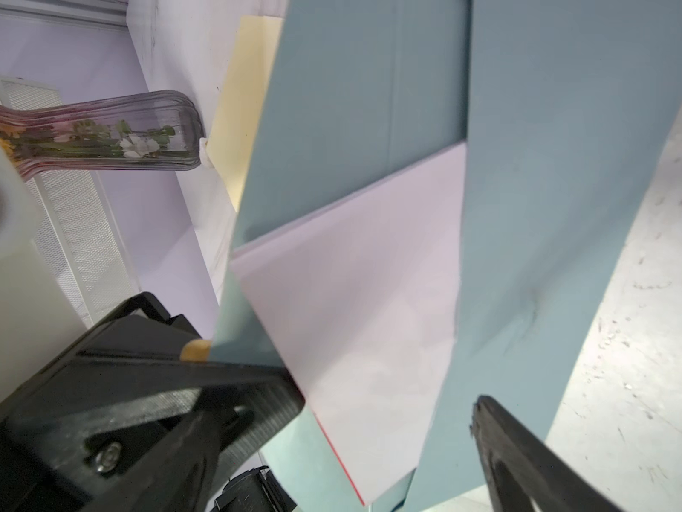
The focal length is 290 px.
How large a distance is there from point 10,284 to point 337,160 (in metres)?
0.114

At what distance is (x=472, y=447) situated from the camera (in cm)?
13.3

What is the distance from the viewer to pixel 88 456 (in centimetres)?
8.9

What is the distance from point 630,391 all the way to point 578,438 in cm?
4.2

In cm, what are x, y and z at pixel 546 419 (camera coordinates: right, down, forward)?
(11.3, 8.4, 15.8)

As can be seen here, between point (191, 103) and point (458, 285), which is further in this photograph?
point (191, 103)

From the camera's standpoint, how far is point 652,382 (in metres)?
0.127

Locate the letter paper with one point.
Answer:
(361, 310)

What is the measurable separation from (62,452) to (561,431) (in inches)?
8.87

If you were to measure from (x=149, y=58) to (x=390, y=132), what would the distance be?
61.1 centimetres

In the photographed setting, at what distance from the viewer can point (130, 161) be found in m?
0.372

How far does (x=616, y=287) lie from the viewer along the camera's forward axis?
0.415 ft

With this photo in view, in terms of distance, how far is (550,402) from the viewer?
0.152m

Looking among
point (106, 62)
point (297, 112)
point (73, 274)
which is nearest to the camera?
point (297, 112)

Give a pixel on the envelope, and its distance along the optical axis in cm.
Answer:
[560, 132], 8.6 cm

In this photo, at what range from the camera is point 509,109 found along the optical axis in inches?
2.95

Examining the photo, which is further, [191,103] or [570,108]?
[191,103]

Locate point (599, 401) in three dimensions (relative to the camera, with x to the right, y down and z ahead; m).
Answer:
(0.131, 0.069, 0.145)

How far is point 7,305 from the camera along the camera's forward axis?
0.310ft
